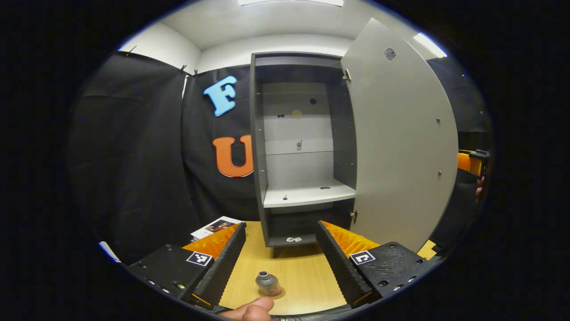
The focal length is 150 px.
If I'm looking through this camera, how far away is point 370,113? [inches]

Approx. 13.9 in

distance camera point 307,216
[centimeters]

Approx. 66.8 cm

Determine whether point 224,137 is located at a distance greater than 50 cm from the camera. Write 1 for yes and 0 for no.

1

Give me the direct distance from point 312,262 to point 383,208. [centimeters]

Approx. 39.6 cm

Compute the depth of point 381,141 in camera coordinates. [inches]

Approx. 12.7 in

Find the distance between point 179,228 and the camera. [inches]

Approx. 26.1 in

